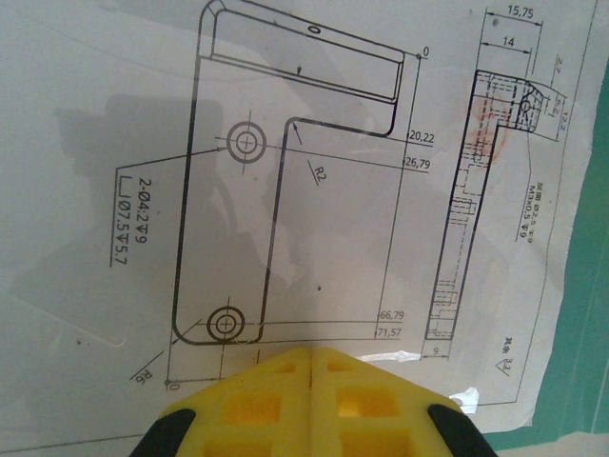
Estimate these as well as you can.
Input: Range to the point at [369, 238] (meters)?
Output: 0.091
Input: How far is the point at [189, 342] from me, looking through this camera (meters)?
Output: 0.081
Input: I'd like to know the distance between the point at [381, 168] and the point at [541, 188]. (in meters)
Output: 0.055
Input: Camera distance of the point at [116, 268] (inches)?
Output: 2.9
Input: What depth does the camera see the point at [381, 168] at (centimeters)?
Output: 8.9
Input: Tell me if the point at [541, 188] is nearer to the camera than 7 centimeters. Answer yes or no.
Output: no
